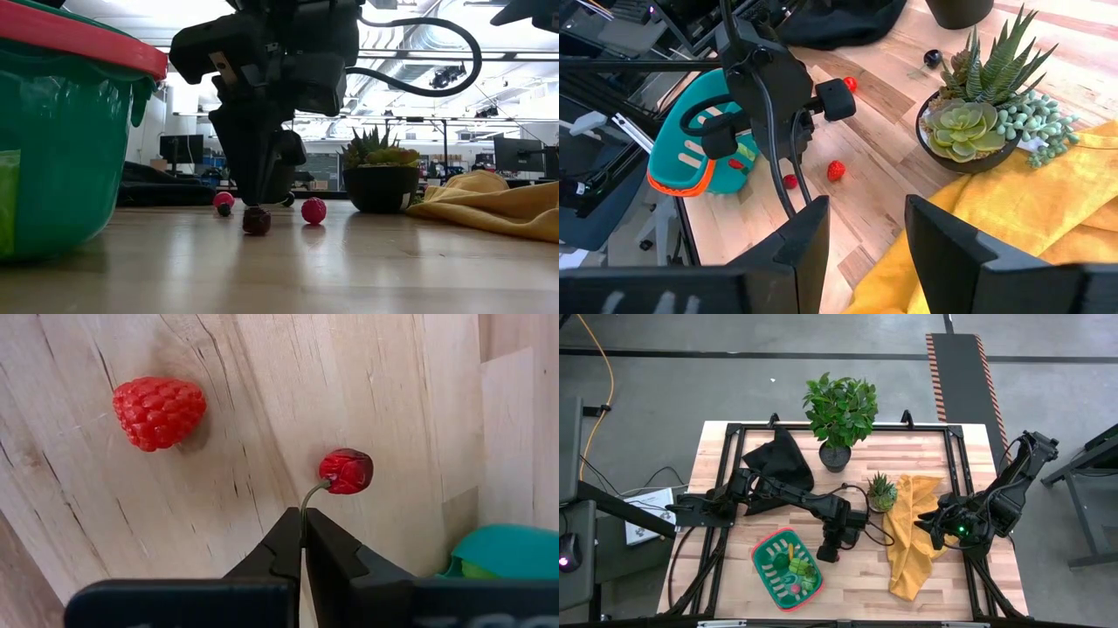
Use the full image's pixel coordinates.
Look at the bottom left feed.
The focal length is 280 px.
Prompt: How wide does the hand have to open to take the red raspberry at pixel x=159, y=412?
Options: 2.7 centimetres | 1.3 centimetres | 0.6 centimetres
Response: 2.7 centimetres

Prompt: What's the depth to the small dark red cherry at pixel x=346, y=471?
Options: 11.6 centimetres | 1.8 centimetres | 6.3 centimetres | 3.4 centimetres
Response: 11.6 centimetres

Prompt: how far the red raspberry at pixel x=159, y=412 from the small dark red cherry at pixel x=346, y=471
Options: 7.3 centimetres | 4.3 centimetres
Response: 7.3 centimetres

